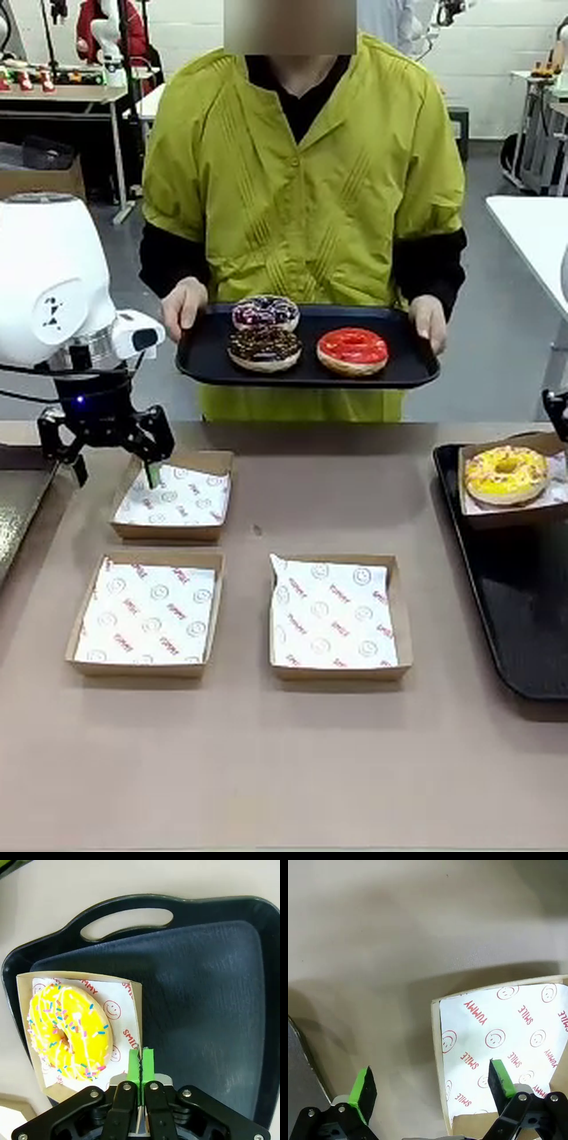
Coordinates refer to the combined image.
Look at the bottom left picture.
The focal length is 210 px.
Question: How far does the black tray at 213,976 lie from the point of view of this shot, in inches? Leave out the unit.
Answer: 7.7

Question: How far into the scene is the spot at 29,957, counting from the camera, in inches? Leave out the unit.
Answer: 7.9

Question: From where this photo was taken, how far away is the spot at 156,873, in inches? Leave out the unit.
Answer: 6.9

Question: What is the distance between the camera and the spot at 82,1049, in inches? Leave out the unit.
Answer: 6.1

